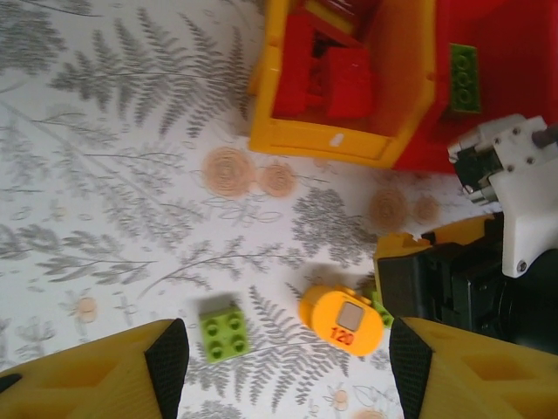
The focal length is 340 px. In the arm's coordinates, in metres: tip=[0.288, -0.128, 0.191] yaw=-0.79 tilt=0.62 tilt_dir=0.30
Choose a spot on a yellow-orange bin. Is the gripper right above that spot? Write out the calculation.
Yellow-orange bin: at (399, 43)
Where the gripper would land: (215, 275)
Error right in the picture ≈ 0.135 m
Error up in the picture ≈ 0.177 m
Picture right, in the arm's axes = (cos(yaw), sin(yaw)) = (cos(-0.79), sin(-0.79)) = (0.704, -0.710)
Picture up, in the arm's axes = (-sin(yaw), cos(yaw)) = (0.710, 0.704)
Move = error right × picture right + error up × picture up = 0.135 × (0.704, -0.710) + 0.177 × (0.710, 0.704) = (0.221, 0.029) m
Goal = tip + move = (0.288, -0.128) + (0.221, 0.029) = (0.509, -0.099) m
Distance to move = √(0.221² + 0.029²) = 0.223 m
Lined up (within 0.02 m)? 0.223 ≥ 0.02, so no
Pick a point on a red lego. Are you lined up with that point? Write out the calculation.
Red lego: at (347, 74)
Where the gripper would land: (215, 275)
Error right in the picture ≈ 0.091 m
Error up in the picture ≈ 0.148 m
Picture right, in the arm's axes = (cos(yaw), sin(yaw)) = (cos(-0.79), sin(-0.79)) = (0.704, -0.710)
Picture up, in the arm's axes = (-sin(yaw), cos(yaw)) = (0.710, 0.704)
Move = error right × picture right + error up × picture up = 0.091 × (0.704, -0.710) + 0.148 × (0.710, 0.704) = (0.169, 0.040) m
Goal = tip + move = (0.288, -0.128) + (0.169, 0.040) = (0.457, -0.088) m
Distance to move = √(0.169² + 0.040²) = 0.174 m
Lined up (within 0.02 m)? 0.174 ≥ 0.02, so no
